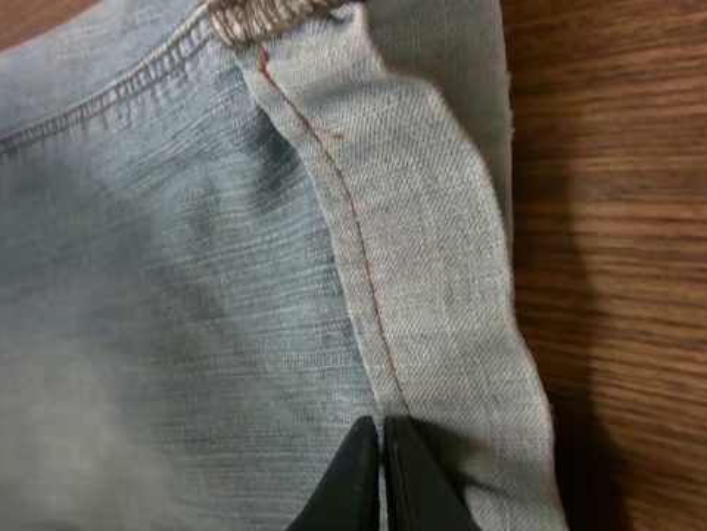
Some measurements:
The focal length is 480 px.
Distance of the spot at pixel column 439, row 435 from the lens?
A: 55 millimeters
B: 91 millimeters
B
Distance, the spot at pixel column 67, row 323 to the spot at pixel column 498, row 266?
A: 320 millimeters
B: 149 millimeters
B
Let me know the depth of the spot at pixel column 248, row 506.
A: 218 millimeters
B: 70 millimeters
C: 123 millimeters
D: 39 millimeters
C
